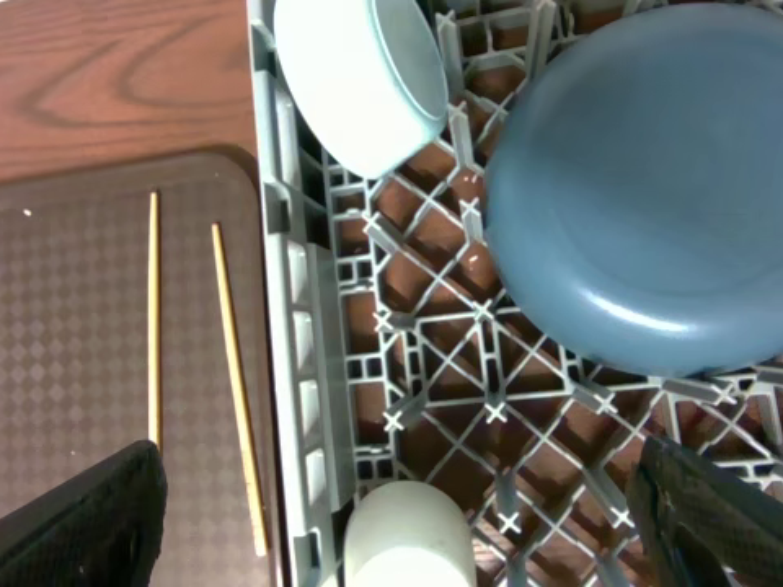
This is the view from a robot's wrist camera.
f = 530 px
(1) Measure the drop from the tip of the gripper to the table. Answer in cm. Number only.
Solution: 26.4
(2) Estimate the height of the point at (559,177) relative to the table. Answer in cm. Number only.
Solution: 9.8
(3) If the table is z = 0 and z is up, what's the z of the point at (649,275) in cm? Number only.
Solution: 9.8
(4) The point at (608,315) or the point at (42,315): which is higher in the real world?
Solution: point at (608,315)
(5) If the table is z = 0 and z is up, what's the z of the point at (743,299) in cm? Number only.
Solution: 9.9
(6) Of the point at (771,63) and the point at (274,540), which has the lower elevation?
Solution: point at (274,540)
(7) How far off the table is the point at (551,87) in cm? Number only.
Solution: 9.2
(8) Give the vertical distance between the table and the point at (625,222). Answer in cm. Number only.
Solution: 10.0
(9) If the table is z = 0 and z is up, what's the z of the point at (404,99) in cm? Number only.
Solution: 11.1
